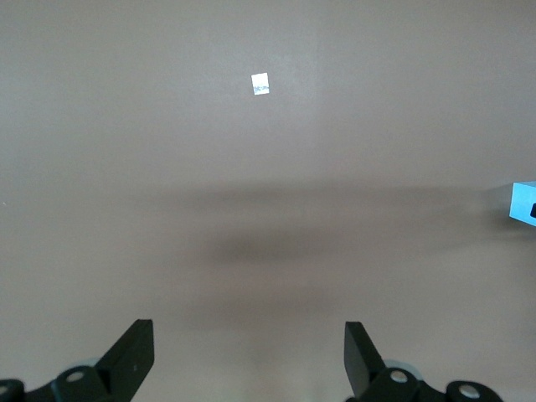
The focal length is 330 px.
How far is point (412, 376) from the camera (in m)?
0.104
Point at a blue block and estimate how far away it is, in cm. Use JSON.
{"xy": [523, 192], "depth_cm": 52.9}
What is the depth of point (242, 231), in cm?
56.1
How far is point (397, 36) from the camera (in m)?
0.482
